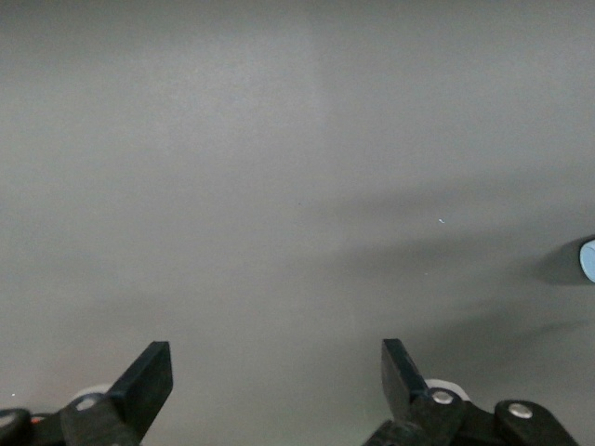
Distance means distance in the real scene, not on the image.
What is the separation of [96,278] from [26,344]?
6.79 inches

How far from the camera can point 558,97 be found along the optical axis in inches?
17.32

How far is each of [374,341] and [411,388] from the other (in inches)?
17.47

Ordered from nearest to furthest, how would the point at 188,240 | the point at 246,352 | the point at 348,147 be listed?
the point at 348,147 < the point at 188,240 < the point at 246,352

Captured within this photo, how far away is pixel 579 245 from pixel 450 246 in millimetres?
173

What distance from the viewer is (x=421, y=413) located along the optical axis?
98 mm

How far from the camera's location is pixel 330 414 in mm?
571

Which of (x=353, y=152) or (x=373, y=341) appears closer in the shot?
(x=353, y=152)

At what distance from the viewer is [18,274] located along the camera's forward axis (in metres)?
0.533

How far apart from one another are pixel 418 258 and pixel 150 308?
400 millimetres

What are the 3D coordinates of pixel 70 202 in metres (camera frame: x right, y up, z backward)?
(-0.323, 0.035, -0.502)

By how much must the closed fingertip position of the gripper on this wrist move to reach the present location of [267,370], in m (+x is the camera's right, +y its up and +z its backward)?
(-0.041, -0.160, -0.392)

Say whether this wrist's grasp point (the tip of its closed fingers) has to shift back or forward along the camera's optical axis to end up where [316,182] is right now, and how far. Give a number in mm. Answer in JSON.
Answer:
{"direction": "forward", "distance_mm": 315}

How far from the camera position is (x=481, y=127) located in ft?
1.486

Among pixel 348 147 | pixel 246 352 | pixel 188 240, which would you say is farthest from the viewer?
pixel 246 352

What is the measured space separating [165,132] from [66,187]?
165 mm

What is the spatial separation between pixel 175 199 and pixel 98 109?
0.497 feet

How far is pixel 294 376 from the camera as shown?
557 millimetres

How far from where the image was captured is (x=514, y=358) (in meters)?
0.530

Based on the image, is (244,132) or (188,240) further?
(188,240)

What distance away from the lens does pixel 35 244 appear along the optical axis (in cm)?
52.0

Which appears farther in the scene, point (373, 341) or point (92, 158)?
point (373, 341)

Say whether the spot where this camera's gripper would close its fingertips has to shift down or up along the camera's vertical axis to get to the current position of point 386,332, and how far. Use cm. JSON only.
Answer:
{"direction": "down", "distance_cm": 9.3}

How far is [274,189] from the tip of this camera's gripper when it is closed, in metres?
0.340

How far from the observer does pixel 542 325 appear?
0.516m

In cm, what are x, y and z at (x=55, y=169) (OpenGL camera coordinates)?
(-33.7, 7.9, -49.1)

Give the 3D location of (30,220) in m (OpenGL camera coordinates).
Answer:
(-0.387, 0.009, -0.511)
